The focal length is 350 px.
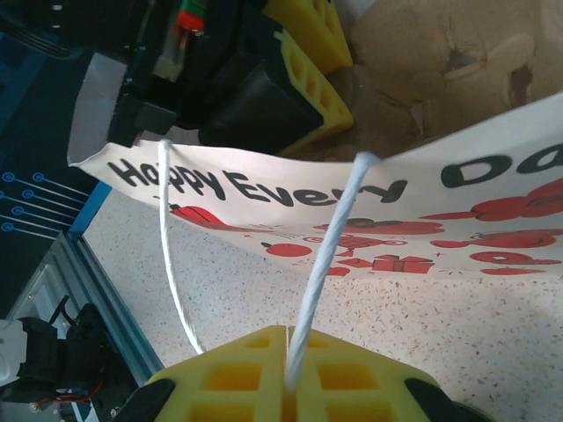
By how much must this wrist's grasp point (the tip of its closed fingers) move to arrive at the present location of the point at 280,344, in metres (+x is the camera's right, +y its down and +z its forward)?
(-0.002, -0.005, -0.015)

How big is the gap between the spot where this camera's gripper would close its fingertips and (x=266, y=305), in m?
0.302

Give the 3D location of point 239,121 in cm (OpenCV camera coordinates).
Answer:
(-1.7, -3.6, 13.2)

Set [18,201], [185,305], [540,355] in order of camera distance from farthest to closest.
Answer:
[18,201], [185,305], [540,355]

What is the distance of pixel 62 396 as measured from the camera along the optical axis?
17.33 inches

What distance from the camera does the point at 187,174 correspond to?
126mm

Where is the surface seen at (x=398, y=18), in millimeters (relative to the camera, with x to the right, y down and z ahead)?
(57, -97, 170)

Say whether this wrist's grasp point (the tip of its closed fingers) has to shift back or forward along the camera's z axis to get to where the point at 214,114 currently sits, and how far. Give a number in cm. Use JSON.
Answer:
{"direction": "forward", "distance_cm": 4.3}

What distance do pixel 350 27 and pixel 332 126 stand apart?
77mm

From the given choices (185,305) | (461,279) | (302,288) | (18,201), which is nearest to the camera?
(461,279)

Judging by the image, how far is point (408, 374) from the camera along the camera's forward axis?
0.210 ft

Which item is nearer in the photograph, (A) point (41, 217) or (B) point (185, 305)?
(B) point (185, 305)

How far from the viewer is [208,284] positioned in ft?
1.448

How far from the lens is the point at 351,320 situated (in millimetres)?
332

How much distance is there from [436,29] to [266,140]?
102 millimetres

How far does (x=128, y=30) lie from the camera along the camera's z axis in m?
0.110

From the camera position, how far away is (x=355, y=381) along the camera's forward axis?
72 mm

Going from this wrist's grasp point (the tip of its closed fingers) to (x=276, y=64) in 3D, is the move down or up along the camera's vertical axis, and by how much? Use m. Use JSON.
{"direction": "up", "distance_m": 0.085}

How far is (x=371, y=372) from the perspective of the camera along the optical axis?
0.219 ft

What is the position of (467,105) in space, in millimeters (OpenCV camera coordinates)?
(90, -53, 165)

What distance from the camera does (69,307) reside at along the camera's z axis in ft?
1.944

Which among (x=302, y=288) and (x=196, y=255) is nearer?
(x=302, y=288)

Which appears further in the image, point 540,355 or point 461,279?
point 461,279

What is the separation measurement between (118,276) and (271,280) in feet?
0.961

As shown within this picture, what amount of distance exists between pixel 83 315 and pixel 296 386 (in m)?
0.599

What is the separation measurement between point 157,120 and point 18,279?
0.765 m

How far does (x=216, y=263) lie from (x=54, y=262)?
16.76 inches
